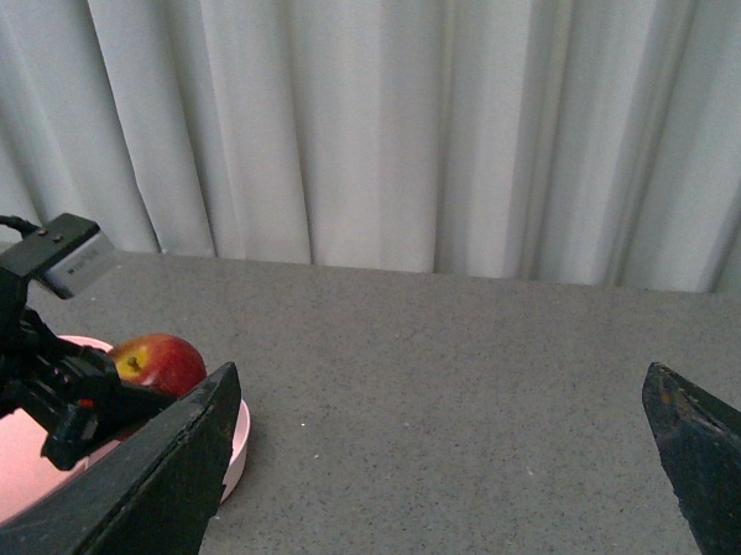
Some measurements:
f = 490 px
Depth-wise, along the approach, the apple @ x=161, y=362 lies in front of the fingers by 18.6 centimetres.
In this image, the apple @ x=161, y=362 sits on the gripper's left.
